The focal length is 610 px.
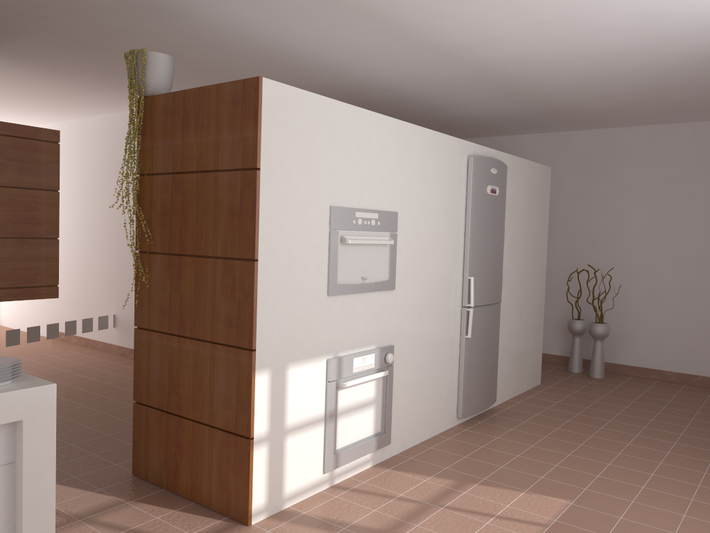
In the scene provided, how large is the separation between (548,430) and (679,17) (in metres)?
2.71

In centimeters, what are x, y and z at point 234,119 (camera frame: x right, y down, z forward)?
(-54, -66, 277)

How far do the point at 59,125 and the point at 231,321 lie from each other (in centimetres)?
538

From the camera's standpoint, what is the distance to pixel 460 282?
4.29m

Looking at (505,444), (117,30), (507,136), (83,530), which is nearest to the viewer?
(83,530)

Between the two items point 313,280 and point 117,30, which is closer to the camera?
point 313,280

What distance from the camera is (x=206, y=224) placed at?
2.90 m

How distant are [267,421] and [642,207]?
4.81 metres

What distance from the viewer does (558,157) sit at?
660 centimetres

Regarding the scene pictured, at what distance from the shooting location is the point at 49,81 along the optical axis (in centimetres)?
504

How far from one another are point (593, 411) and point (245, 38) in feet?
12.3

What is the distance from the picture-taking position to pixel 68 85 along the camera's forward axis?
517 centimetres

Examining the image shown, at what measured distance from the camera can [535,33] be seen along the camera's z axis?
11.4ft

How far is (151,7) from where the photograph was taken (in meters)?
3.27

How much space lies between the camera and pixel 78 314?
685 centimetres

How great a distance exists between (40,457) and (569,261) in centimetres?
566

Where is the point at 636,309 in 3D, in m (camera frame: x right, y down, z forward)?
(2.83, 0.43, 6.17)

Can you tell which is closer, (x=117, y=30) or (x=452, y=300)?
(x=117, y=30)

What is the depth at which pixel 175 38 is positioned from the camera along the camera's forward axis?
3.79 metres

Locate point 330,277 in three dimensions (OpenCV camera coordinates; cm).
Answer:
(-12, 5, 312)

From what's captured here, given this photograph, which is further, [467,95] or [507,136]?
[507,136]

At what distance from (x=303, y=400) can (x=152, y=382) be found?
0.81m

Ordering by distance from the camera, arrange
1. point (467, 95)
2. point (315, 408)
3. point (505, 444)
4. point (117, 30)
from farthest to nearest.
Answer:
point (467, 95), point (505, 444), point (117, 30), point (315, 408)
